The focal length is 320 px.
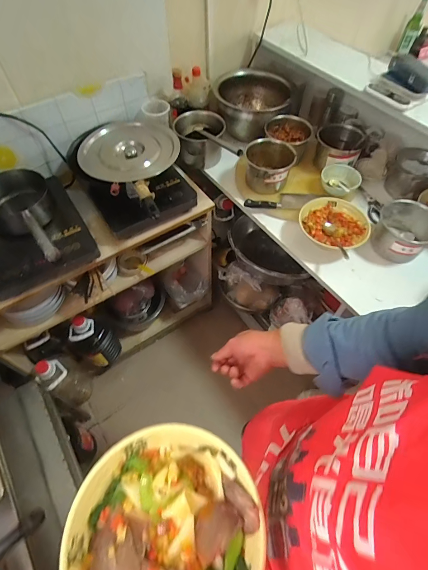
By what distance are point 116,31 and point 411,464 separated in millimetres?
1139

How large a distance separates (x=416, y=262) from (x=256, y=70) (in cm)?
86.4

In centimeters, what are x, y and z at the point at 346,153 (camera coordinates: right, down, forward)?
(40.3, -39.9, 96.0)

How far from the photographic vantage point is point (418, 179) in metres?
0.93

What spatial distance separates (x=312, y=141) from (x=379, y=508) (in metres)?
1.06

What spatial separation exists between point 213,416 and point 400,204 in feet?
3.77

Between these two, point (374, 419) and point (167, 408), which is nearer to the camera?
point (374, 419)

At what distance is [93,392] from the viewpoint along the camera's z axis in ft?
4.36

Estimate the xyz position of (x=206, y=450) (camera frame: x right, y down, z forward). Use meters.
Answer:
(-0.009, 0.197, 0.377)

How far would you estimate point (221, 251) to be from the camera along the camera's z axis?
137.0cm

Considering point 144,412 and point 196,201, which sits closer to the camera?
point 196,201

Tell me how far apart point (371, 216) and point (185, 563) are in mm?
952

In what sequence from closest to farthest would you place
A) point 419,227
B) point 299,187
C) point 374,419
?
point 374,419
point 419,227
point 299,187

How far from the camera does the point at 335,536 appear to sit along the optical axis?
0.25 metres

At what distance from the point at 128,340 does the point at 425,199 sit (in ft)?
3.92

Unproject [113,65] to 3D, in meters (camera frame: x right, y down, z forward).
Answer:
(-0.304, -0.667, 0.961)

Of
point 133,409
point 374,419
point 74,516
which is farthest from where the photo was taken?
point 133,409

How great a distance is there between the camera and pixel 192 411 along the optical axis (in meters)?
1.46

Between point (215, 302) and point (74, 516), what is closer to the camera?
point (74, 516)

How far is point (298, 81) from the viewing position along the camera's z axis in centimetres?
107.9

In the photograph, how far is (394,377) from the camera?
31.4 cm

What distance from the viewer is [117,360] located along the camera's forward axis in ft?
4.53

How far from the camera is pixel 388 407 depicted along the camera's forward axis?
292 mm
